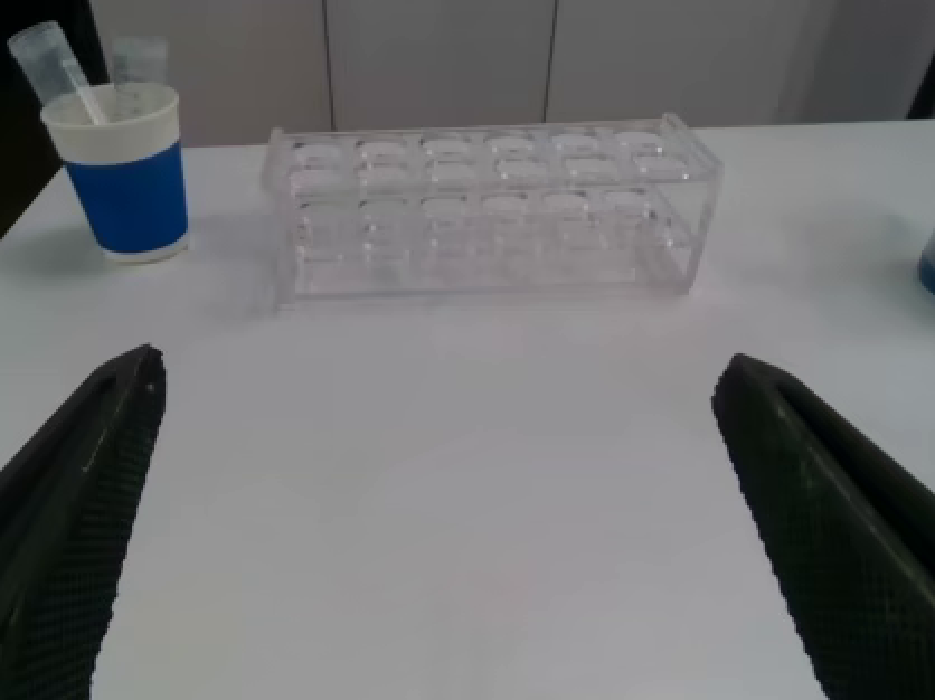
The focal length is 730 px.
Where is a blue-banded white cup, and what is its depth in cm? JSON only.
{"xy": [119, 155], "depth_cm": 40.6}
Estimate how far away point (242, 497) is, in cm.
30.6
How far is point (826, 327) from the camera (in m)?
0.38
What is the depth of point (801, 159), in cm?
53.6
